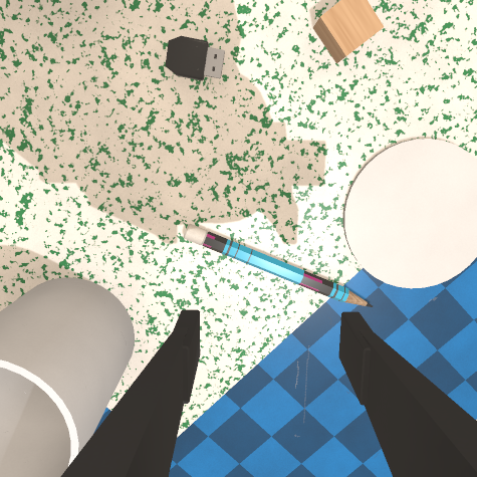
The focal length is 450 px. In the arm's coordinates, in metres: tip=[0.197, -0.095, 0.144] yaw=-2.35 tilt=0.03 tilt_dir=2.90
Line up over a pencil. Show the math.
Pencil: at (271, 265)
Where the gripper would land: (259, 266)
Error right in the picture ≈ 0.007 m
Error up in the picture ≈ 0.000 m
Picture right, in the arm's axes = (cos(yaw), sin(yaw)) = (cos(-2.35), sin(-2.35)) = (-0.703, -0.711)
Picture up, in the arm's axes = (-sin(yaw), cos(yaw)) = (0.711, -0.703)
Move = error right * picture right + error up * picture up = 0.007 * (-0.703, -0.711) + 0.000 * (0.711, -0.703) = (-0.005, -0.005) m
Target = tip + move = (0.197, -0.095) + (-0.005, -0.005) = (0.192, -0.100) m
Length of the move = sqrt((-0.005)^2 + (-0.005)^2) = 0.007 m
Lined up already (within 0.02 m)? 0.007 < 0.02, so yes
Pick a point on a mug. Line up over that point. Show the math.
Mug: at (9, 410)
Where the gripper would land: (259, 266)
Error right in the picture ≈ -0.134 m
Error up in the picture ≈ -0.073 m
Picture right, in the arm's axes = (cos(yaw), sin(yaw)) = (cos(-2.35), sin(-2.35)) = (-0.703, -0.711)
Picture up, in the arm's axes = (-sin(yaw), cos(yaw)) = (0.711, -0.703)
Move = error right * picture right + error up * picture up = -0.134 * (-0.703, -0.711) + (-0.073) * (0.711, -0.703) = (0.042, 0.147) m
Target = tip + move = (0.197, -0.095) + (0.042, 0.147) = (0.239, 0.052) m
Length of the move = sqrt(0.042^2 + 0.147^2) = 0.153 m
Lined up already (within 0.02 m)? 0.153 >= 0.02, so no
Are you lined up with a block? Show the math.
Block: at (346, 27)
Where the gripper would land: (259, 266)
Error right in the picture ≈ 0.040 m
Error up in the picture ≈ 0.124 m
Picture right, in the arm's axes = (cos(yaw), sin(yaw)) = (cos(-2.35), sin(-2.35)) = (-0.703, -0.711)
Picture up, in the arm's axes = (-sin(yaw), cos(yaw)) = (0.711, -0.703)
Move = error right * picture right + error up * picture up = 0.040 * (-0.703, -0.711) + 0.124 * (0.711, -0.703) = (0.060, -0.116) m
Target = tip + move = (0.197, -0.095) + (0.060, -0.116) = (0.257, -0.211) m
Length of the move = sqrt(0.060^2 + (-0.116)^2) = 0.131 m
Lined up (within 0.02 m)? 0.131 >= 0.02, so no
